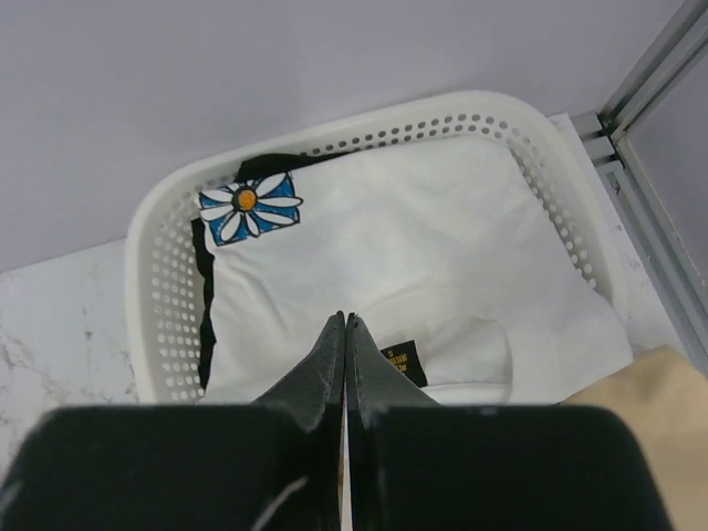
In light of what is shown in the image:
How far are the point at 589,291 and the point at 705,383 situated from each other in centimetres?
10.5

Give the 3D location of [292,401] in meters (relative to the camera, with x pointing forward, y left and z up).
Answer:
(0.079, 0.011, -0.025)

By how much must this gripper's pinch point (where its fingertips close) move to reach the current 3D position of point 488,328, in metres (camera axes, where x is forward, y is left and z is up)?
(0.136, -0.092, -0.020)

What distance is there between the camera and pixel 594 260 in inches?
12.61

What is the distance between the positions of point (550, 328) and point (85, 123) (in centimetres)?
33.0

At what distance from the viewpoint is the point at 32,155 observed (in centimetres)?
30.0

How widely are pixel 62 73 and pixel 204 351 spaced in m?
0.220

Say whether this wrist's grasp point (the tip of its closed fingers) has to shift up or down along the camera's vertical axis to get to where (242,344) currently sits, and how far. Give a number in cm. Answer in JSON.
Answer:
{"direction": "down", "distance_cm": 3.9}

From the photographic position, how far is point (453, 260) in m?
0.347

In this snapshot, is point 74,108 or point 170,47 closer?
point 170,47

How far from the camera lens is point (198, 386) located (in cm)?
35.0

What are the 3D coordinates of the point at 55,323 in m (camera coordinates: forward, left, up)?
(0.414, 0.286, -0.055)

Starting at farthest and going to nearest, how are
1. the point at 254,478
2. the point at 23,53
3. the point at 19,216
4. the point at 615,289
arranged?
the point at 19,216 > the point at 615,289 > the point at 23,53 > the point at 254,478

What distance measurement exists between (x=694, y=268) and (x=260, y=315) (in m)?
0.409

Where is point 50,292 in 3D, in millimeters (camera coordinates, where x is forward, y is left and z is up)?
(424, 298, -26)

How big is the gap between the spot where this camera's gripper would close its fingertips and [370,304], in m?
0.192

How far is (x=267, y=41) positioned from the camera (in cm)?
26.4

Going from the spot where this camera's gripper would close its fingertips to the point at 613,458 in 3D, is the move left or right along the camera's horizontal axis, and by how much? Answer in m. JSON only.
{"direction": "right", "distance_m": 0.021}

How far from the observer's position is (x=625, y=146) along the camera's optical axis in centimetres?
45.3

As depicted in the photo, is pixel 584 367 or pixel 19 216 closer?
pixel 584 367

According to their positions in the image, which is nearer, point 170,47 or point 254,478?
point 254,478

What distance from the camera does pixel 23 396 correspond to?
0.396 m

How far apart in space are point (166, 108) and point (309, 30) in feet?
0.365

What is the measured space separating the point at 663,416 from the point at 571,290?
111 millimetres

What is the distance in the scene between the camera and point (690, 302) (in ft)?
1.322

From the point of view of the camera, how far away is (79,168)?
0.326 metres

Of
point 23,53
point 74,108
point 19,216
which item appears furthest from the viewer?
point 19,216
